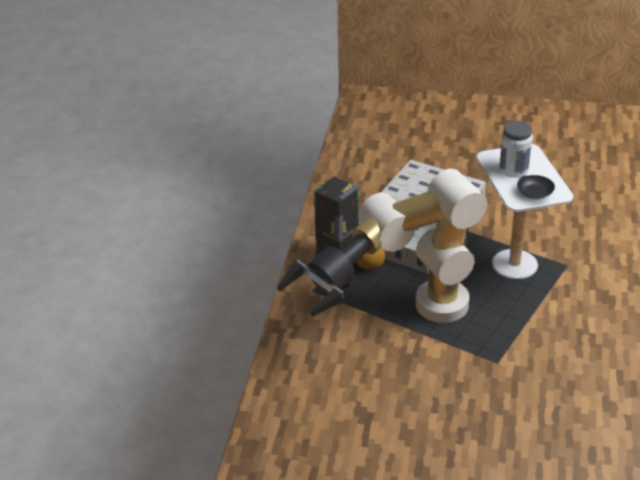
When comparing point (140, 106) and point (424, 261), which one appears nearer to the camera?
point (424, 261)

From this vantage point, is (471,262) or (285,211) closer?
(471,262)

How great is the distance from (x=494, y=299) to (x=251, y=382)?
57.1cm

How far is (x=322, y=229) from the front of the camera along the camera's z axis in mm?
2633

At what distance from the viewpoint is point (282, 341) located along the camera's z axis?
8.193ft

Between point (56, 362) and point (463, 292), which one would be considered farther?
point (56, 362)

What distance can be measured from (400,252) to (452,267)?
0.240 meters

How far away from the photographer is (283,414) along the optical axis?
2.333 metres

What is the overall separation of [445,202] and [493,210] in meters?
0.498

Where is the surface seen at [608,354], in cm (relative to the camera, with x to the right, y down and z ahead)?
(59.3, 23.5, 244.4)

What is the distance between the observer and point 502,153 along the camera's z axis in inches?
98.15

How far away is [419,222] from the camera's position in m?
2.416

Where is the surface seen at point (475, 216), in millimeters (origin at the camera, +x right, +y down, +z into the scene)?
(313, -47, 2391)

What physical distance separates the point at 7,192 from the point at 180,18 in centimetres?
130.3

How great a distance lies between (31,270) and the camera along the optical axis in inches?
144.23

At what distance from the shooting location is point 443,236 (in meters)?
2.424

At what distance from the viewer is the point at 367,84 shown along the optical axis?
10.832ft

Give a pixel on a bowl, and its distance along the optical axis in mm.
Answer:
(536, 186), 2482 mm

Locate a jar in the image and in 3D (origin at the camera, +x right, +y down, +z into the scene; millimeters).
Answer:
[515,149], at (405, -187, 2464)
